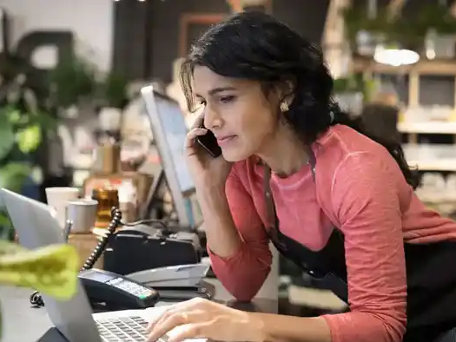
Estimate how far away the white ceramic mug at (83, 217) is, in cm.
153.1
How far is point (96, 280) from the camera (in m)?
1.212
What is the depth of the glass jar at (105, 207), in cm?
173.0
